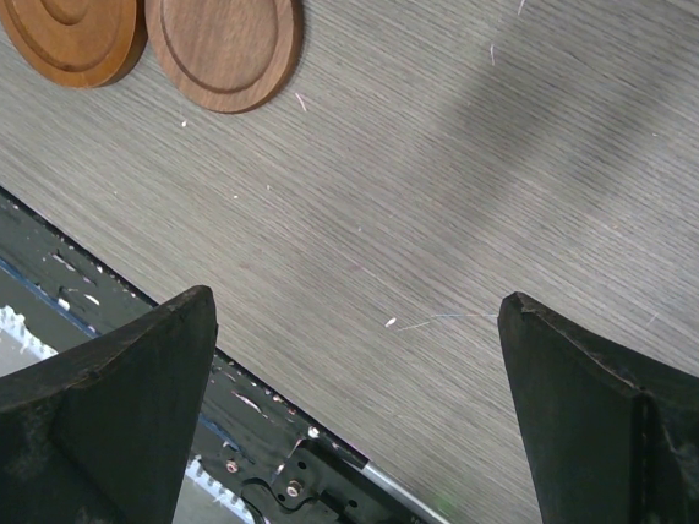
Still short of the orange-brown coaster seen at 65,4 after the jaws advance 3.5 in straight ahead? (yes/no) Yes.
What's the horizontal offset of the orange-brown coaster seen at 65,4 from the tool tip in this view (inches)? Round it. Left 7 in.
How far does the dark coaster seen at 224,20 lie from the point of view of this shot (inches)? Round it. Approx. 10 in.
Follow the gripper's pointing line: does it get within 1.1 in of the dark coaster seen at 224,20? (yes/no) No.
